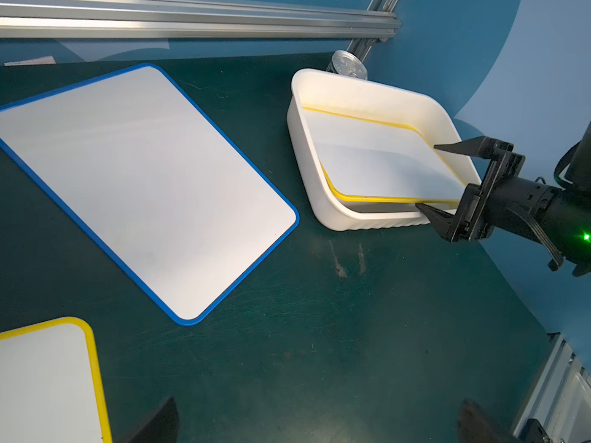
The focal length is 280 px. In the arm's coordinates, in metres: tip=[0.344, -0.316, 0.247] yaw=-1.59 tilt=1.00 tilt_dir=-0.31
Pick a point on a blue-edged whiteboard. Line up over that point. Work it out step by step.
Blue-edged whiteboard: at (116, 144)
Going straight down, the gripper lands at: (220, 398)
Error right in the image: about -0.155 m
Error up in the image: about 0.247 m
Image right, in the arm's axes = (cos(yaw), sin(yaw)) = (cos(-1.59), sin(-1.59)) = (-0.019, -1.000)
Image up, in the arm's axes = (-sin(yaw), cos(yaw)) = (1.000, -0.019)
Move = error right * image right + error up * image up = -0.155 * (-0.019, -1.000) + 0.247 * (1.000, -0.019) = (0.250, 0.150) m
Goal = tip + move = (0.344, -0.316) + (0.250, 0.150) = (0.594, -0.166) m
Length of the move = sqrt(0.250^2 + 0.150^2) = 0.292 m
Lined up before the move (within 0.02 m)? 0.292 >= 0.02, so no
